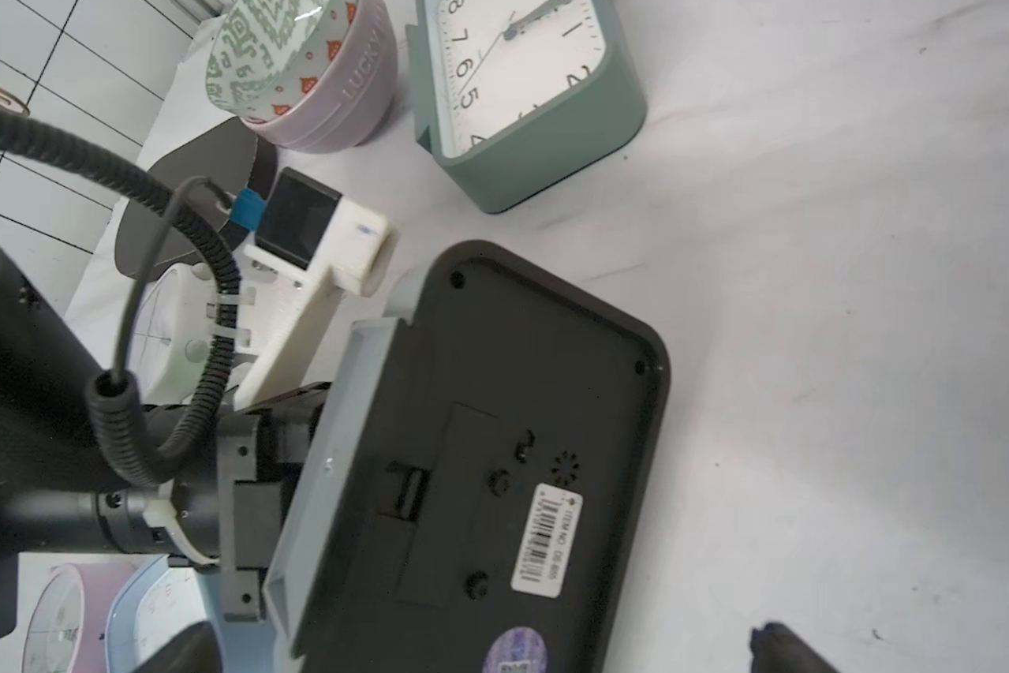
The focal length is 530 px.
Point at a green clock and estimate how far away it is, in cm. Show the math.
Pixel: (530, 104)
Opposite edges: (412, 94), (611, 3)
Apparent size = √((611 - 412)² + (94 - 3)²) = 219 px
Real size ≈ 11.0 cm
Distance = focal length · real size / apparent size = 530 · 11.0 / 219 = 26.6 cm
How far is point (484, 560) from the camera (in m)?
0.156
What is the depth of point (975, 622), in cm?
14.5
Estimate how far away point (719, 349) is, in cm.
20.4
